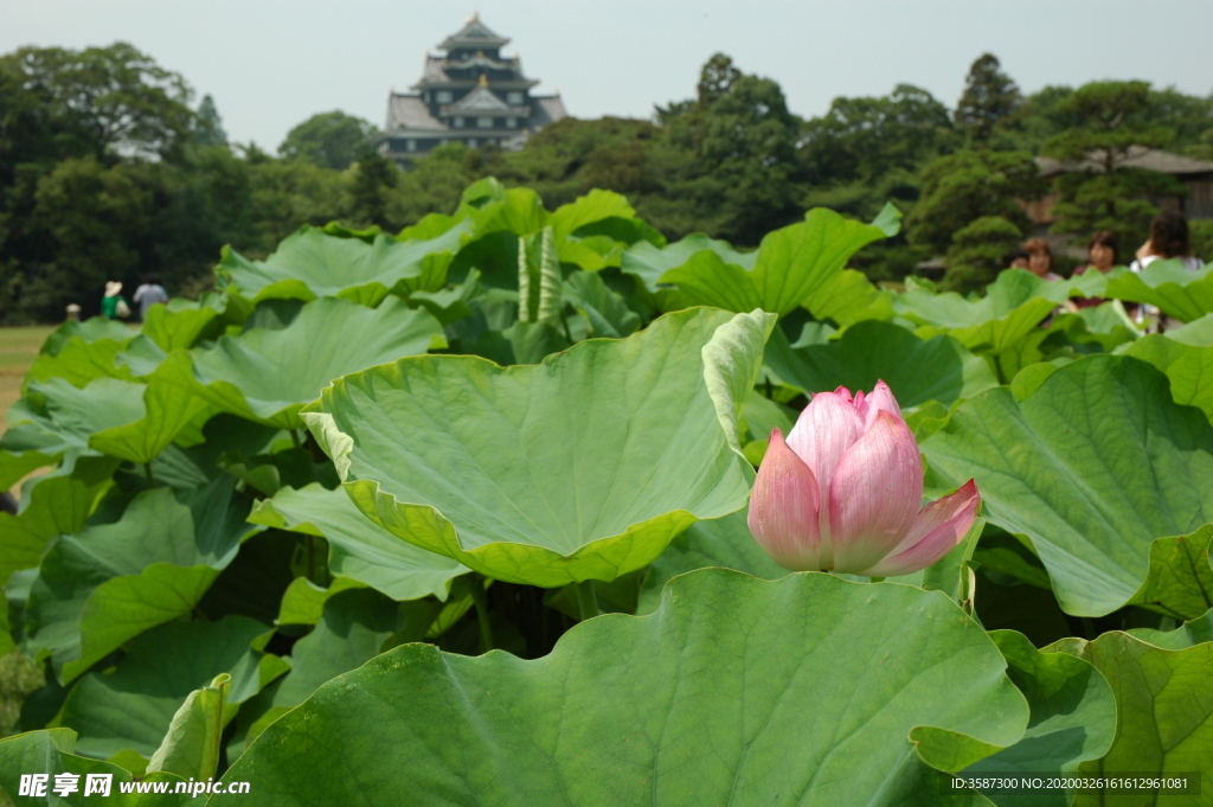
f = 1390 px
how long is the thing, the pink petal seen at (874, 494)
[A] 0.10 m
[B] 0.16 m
A
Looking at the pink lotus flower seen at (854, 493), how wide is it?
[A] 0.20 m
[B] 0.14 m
B
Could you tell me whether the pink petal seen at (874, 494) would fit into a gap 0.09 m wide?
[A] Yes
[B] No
A
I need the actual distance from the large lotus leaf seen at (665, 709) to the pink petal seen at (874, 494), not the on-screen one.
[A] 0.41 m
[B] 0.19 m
B
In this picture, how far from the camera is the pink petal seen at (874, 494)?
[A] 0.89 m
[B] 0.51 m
A
